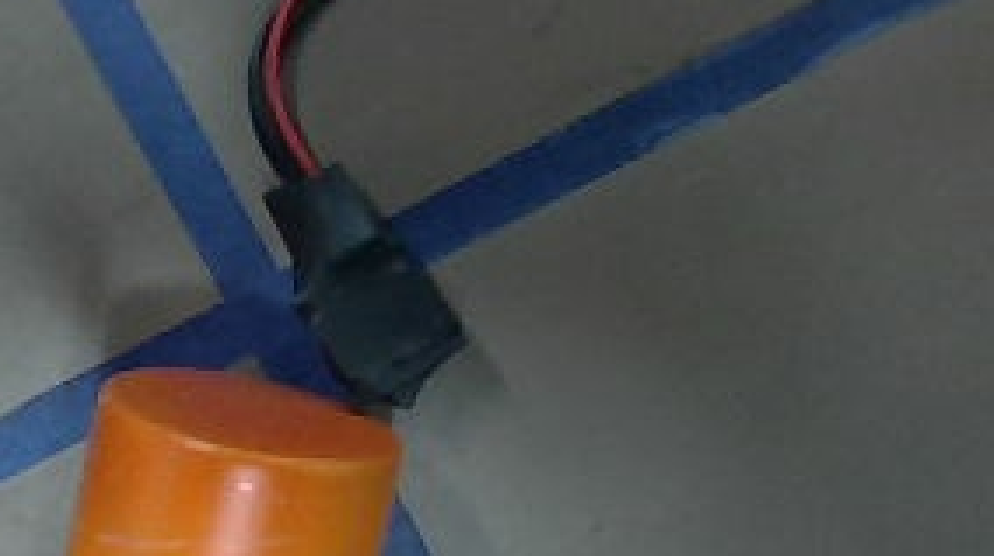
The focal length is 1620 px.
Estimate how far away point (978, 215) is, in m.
0.263
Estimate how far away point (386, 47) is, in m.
0.254
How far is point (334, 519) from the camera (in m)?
0.217
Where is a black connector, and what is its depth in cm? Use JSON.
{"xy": [379, 316], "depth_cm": 24.8}
